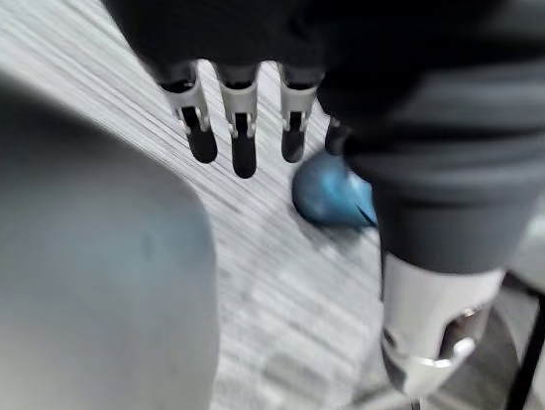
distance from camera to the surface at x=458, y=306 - 6 centimeters
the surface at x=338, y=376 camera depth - 69 centimeters
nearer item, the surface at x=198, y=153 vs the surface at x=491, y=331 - the surface at x=198, y=153
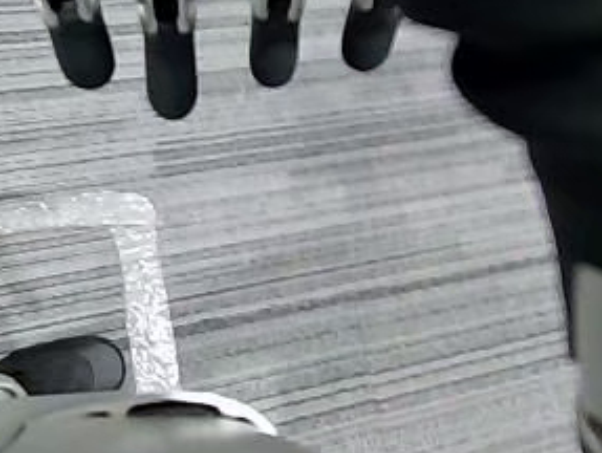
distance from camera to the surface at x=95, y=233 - 54 centimeters
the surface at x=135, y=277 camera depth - 55 centimeters
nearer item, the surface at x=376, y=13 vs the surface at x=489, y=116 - the surface at x=489, y=116
